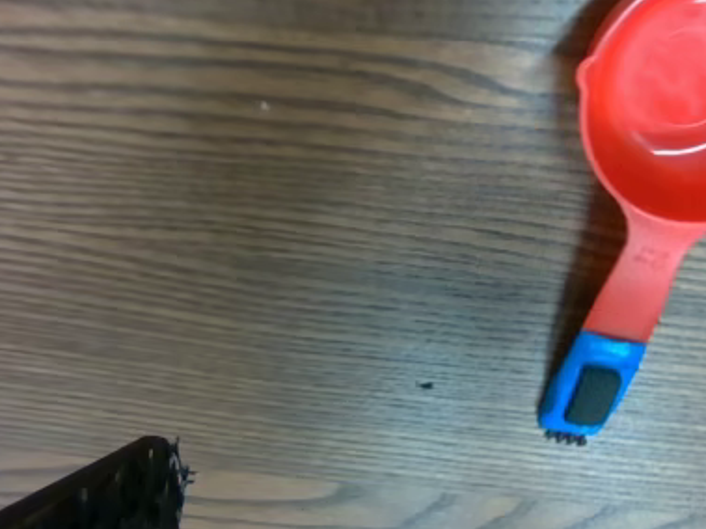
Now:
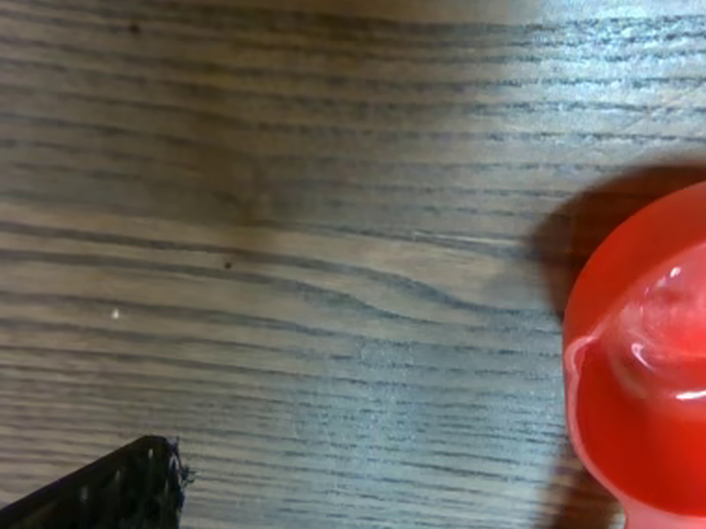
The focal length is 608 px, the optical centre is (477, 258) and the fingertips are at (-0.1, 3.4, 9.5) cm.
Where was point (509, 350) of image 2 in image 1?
[543, 128]
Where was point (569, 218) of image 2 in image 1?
[582, 20]
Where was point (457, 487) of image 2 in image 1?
[505, 249]
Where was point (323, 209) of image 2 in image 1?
[410, 18]
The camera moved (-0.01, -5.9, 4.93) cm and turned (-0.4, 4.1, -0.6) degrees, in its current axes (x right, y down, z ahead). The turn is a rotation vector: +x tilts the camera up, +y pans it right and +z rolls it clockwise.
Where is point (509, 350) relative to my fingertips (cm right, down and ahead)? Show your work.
Match in image 1: (543, 128)
Lens distortion: small
Corrected for the turn = (543, 128) rotated by (0.4, -4.1, 0.6) degrees = (501, 125)
Disparity in y = 125 - 350 = -225 px
Pixels from centre = 125 - 258 = -133 px
Depth = (focal length × move down - pixels from centre × move ahead) / disparity = (608 × (-5.9) - (-133) × 4.93) / (-225) = (-3587.2 - (-655.69)) / (-225) = -2931.51 / (-225) = 13.0 cm
Right of the camera = (x - centre x) × depth / focal length = (509 - 477) × 13.0 / 608 = 0.7 cm
Down from the camera = (y - centre y) × depth / focal length = (350 - 258) × 13.0 / 608 = 2.0 cm
From the fingertips = (right, down, depth) - fingertips = (0.7, 2.0, 13.0) - (-0.1, 3.4, 9.5) = (0.8, -1.4, 3.5) cm
Between the fingers? no
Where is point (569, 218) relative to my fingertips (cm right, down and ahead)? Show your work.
Match in image 1: (582, 20)
Lens distortion: small
Corrected for the turn = (582, 20) rotated by (0.4, -4.1, 0.6) degrees = (540, 18)
Disparity in y = 18 - 218 = -200 px
Pixels from centre = 18 - 258 = -240 px
Depth = (focal length × move down - pixels from centre × move ahead) / disparity = (608 × (-5.9) - (-240) × 4.93) / (-200) = (-3587.2 - (-1183.2)) / (-200) = -2404 / (-200) = 12.0 cm
Right of the camera = (x - centre x) × depth / focal length = (569 - 477) × 12.0 / 608 = 1.8 cm
Down from the camera = (y - centre y) × depth / focal length = (218 - 258) × 12.0 / 608 = -0.8 cm
From the fingertips = (right, down, depth) - fingertips = (1.8, -0.8, 12.0) - (-0.1, 3.4, 9.5) = (1.9, -4.2, 2.5) cm
Between the fingers? no
